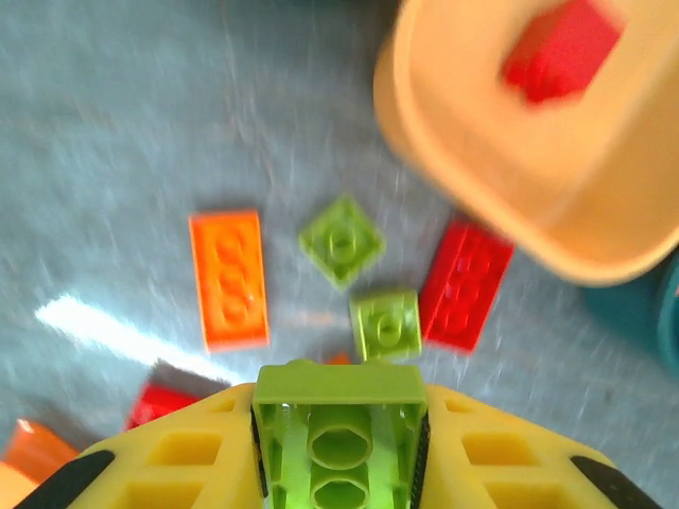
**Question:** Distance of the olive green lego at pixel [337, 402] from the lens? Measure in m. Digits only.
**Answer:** 0.074

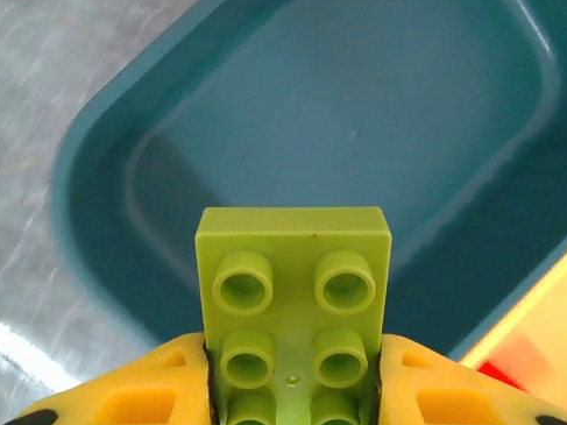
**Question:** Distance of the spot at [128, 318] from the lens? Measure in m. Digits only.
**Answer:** 0.158

